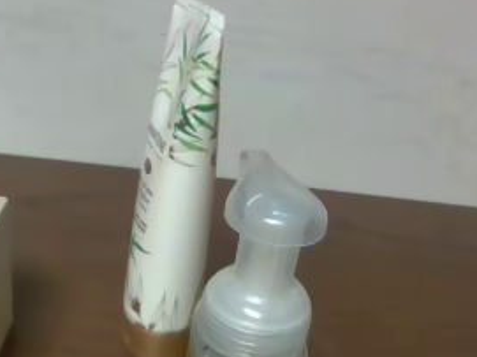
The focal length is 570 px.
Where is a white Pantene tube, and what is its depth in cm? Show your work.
Position in the image: (180, 153)
Endpoints: (141, 174), (212, 183)
Size in the image = sqrt((212 - 141)**2 + (183 - 174)**2) = 72 px
Actual size ~ 3.9 cm
Distance from the camera = focal length * actual size / size in the image = 570 * 3.9 / 72 = 30.9 cm
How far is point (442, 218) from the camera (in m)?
0.593
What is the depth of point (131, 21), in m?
0.552
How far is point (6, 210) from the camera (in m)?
0.330
